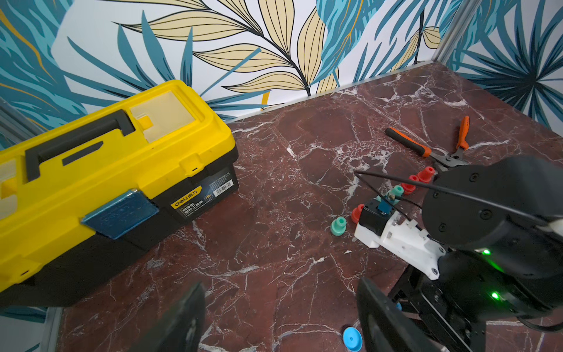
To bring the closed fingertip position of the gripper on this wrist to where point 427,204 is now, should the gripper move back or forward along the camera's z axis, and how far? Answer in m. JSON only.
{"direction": "forward", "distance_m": 0.072}

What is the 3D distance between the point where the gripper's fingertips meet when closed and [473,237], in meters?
0.129

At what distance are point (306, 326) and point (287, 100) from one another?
1.783ft

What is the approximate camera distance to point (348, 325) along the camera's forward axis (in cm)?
29.8

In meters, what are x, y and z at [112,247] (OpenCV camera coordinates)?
(-0.250, 0.100, 0.291)

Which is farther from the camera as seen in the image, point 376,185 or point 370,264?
point 376,185

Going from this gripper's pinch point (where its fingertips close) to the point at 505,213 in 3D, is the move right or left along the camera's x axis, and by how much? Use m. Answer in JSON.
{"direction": "right", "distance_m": 0.134}

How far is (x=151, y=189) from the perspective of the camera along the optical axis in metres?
0.266

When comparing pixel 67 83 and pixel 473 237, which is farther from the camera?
pixel 67 83

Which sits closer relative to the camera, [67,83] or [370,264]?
[370,264]

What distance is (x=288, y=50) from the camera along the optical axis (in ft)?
1.690

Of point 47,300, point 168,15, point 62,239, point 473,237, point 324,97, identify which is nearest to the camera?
point 473,237

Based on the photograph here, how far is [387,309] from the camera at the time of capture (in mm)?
72

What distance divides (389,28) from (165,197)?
0.722 meters

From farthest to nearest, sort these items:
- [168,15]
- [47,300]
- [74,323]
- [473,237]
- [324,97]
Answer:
[324,97]
[168,15]
[74,323]
[47,300]
[473,237]

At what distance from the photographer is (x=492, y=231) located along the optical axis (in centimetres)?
12.0

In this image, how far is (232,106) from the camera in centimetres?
56.1

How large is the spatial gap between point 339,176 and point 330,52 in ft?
1.166

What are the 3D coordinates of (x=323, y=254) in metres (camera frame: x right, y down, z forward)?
(0.077, 0.134, 0.355)

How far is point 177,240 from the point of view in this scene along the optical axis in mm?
375

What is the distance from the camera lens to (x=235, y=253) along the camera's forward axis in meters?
0.359

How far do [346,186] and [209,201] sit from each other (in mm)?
285

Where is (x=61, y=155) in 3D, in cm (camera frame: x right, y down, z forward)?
(-29.0, -2.5, 25.9)

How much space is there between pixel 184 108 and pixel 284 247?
0.278m

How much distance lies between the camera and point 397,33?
61.0 centimetres

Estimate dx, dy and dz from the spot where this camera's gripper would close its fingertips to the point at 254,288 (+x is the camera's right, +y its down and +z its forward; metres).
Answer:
(-0.044, 0.126, 0.232)

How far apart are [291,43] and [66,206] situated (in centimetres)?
52.3
